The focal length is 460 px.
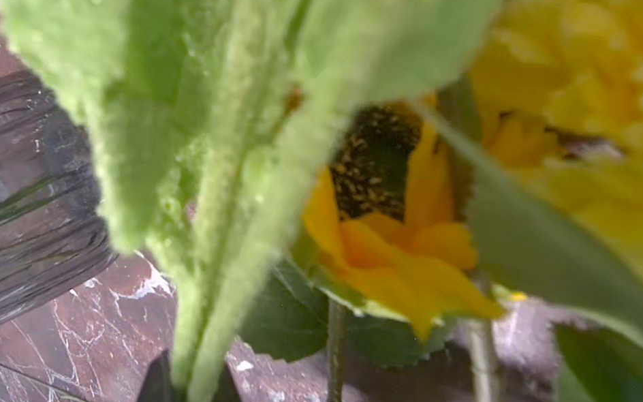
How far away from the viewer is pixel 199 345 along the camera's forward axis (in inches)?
3.21

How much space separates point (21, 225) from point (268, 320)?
98 mm

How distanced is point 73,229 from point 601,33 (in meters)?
0.18

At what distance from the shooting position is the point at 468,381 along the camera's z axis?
6.63 inches

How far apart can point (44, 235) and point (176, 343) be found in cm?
11.8

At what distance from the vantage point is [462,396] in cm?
17.2

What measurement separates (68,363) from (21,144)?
236 millimetres

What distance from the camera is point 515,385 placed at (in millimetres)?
161

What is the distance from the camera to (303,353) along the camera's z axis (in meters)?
0.16

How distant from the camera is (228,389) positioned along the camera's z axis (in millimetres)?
89

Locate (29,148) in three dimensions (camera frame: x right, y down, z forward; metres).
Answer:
(-0.110, -0.017, 0.153)

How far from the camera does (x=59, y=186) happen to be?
0.537 feet

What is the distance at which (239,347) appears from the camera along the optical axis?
21.8 centimetres

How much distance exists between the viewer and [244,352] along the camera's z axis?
217mm

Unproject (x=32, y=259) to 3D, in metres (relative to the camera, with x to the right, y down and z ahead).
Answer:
(-0.115, 0.024, 0.167)

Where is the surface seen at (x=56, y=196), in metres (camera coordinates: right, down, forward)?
(-0.103, 0.000, 0.163)
